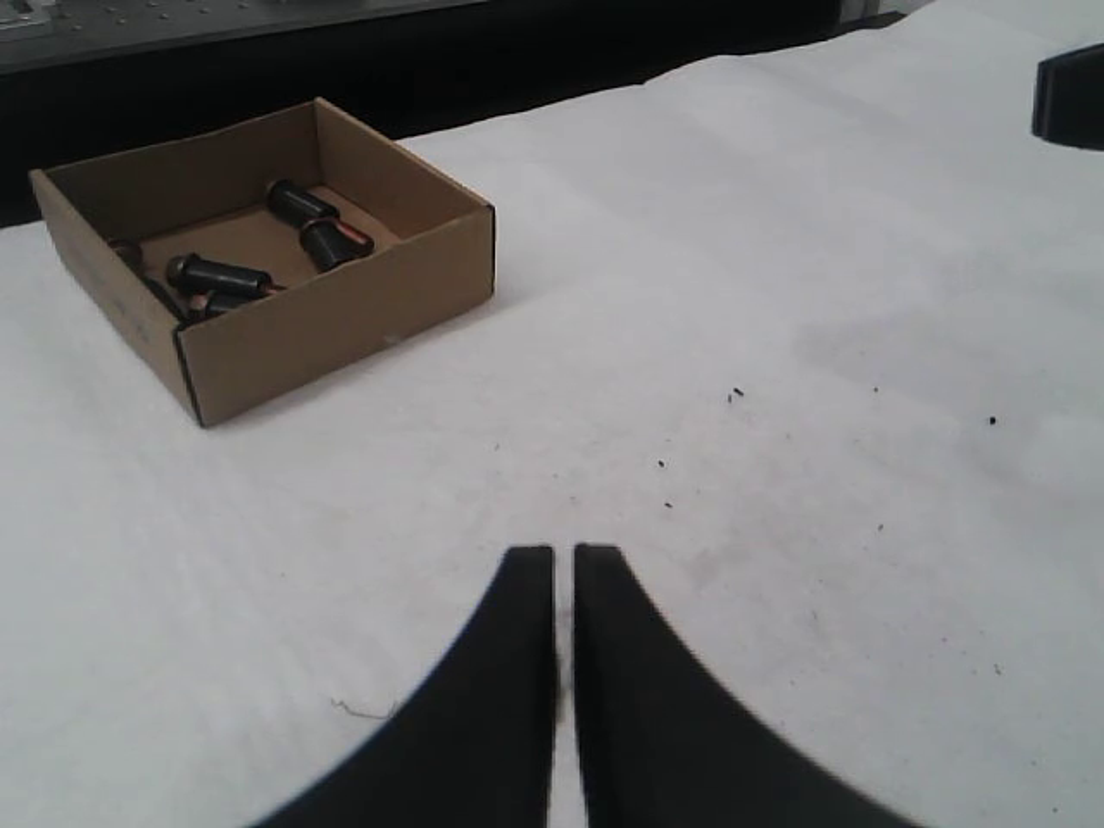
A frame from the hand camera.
Input: how wide would u say the box is
(A) 156 mm
(B) 244 mm
Output: (A)
Input: Estimate the camera's range to the box.
(A) 608 mm
(B) 352 mm
Output: (B)
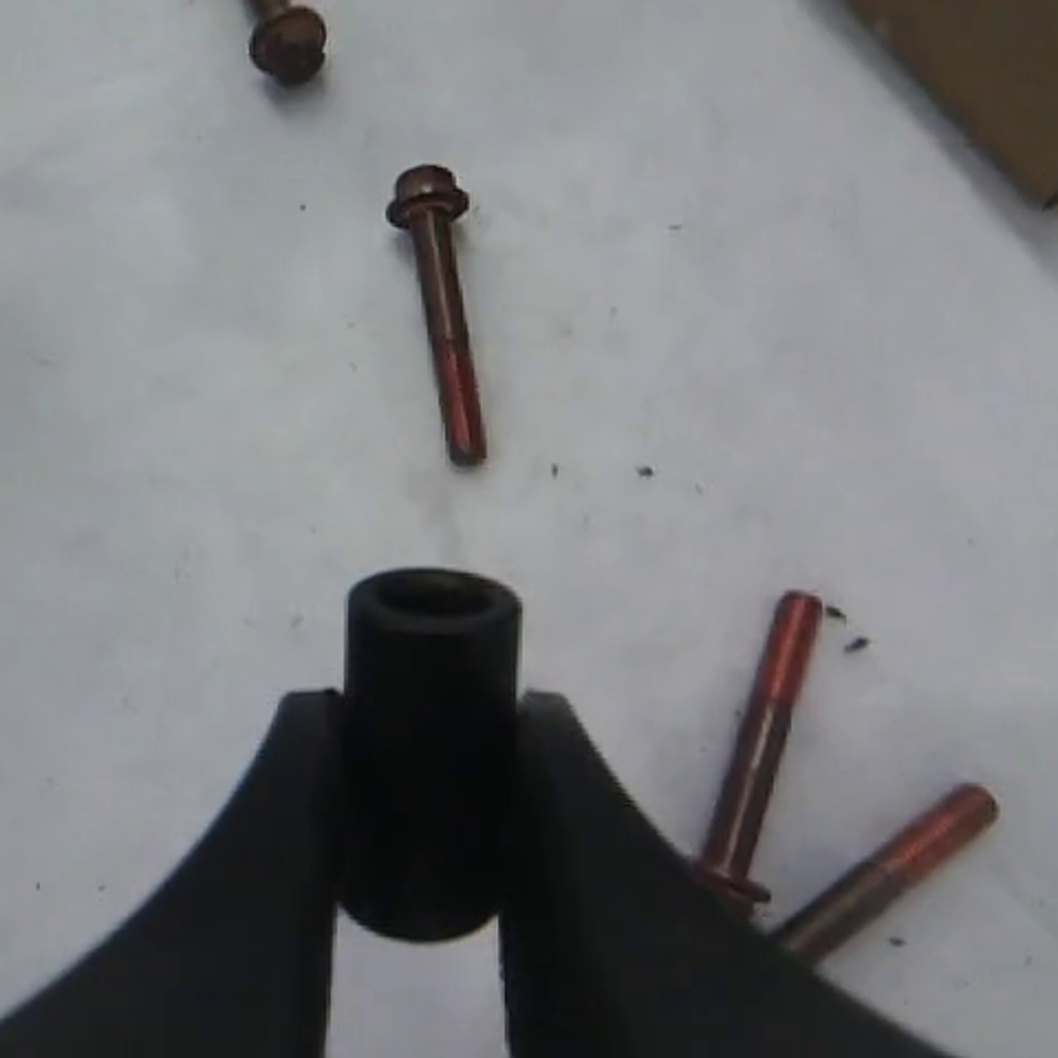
Input: how wide would u say the black sleeve is
Measure in mm.
Output: 18 mm.
Input: Estimate the camera's range to the black sleeve.
(A) 106 mm
(B) 63 mm
(C) 37 mm
Output: (A)
